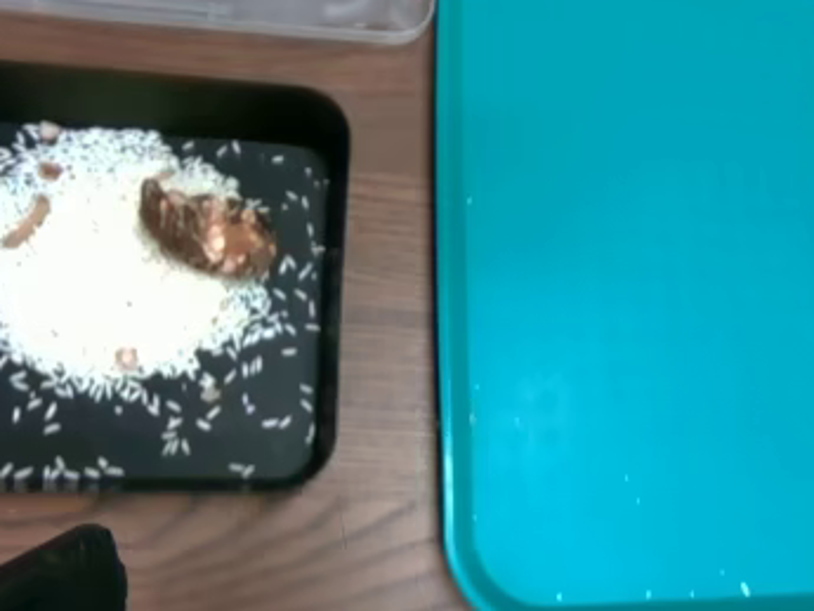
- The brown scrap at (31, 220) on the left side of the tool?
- yes
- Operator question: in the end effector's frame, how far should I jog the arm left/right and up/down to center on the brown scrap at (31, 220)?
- left 210 millimetres, down 49 millimetres
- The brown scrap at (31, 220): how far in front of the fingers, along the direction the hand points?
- 256 millimetres
